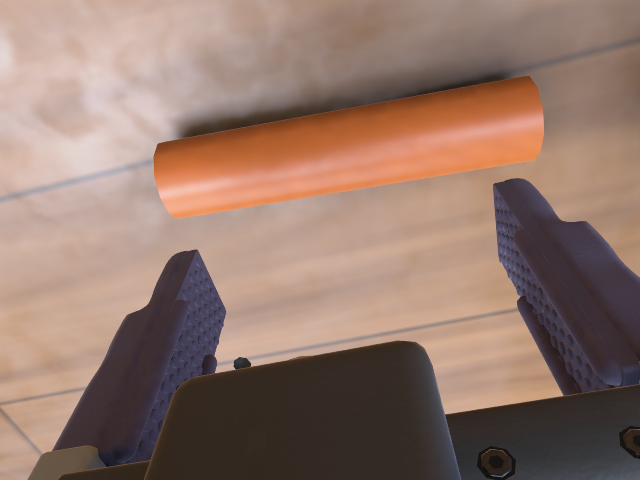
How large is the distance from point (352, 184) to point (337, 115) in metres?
0.030

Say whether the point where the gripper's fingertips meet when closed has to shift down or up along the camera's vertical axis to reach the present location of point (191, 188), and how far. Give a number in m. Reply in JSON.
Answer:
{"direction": "up", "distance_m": 0.026}

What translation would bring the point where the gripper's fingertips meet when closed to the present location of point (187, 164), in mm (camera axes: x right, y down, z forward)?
(-65, -36, 44)

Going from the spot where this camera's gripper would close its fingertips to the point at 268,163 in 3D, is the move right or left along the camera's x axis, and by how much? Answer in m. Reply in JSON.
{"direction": "left", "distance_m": 0.031}

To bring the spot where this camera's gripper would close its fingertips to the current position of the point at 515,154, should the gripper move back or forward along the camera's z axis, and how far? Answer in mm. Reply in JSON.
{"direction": "forward", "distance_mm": 38}

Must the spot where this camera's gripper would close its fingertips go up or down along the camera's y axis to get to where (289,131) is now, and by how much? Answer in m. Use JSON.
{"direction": "up", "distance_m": 0.049}

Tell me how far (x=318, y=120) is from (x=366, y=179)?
0.032m

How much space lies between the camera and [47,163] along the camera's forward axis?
0.774 feet

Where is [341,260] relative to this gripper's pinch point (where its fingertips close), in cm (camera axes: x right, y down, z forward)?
(0.3, 0.7, 10.8)

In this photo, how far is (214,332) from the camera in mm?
157

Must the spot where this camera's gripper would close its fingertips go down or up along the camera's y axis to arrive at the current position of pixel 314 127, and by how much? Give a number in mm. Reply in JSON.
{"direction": "up", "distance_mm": 51}

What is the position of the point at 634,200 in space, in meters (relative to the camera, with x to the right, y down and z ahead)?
(0.161, -0.020, 0.245)

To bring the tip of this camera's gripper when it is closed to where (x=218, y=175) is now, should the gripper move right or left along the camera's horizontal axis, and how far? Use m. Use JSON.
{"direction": "left", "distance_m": 0.052}

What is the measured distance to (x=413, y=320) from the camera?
0.288 m

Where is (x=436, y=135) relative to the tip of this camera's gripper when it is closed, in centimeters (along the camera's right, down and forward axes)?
(3.7, -4.6, 3.4)

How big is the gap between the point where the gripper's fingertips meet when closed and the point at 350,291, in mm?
122

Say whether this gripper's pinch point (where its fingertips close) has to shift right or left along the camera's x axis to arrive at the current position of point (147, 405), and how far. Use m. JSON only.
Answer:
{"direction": "left", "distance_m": 0.047}

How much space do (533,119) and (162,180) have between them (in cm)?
15.3

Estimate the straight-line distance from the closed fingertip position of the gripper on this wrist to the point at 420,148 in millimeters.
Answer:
63

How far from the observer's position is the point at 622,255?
262 mm
